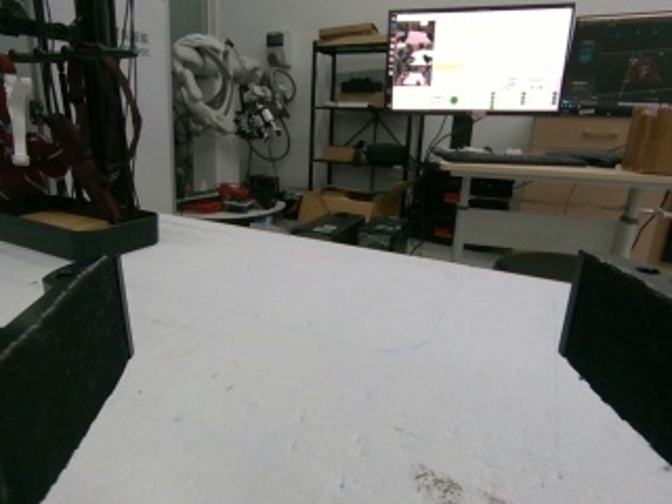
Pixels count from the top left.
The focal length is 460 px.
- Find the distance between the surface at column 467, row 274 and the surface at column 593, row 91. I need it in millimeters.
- 1548 mm
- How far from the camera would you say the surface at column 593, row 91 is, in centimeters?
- 164.2 cm
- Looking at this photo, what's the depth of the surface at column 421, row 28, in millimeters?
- 1635 mm
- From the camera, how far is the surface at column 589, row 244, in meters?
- 1.813 m
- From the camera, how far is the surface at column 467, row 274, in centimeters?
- 42.2 cm
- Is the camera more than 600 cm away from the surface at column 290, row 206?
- No
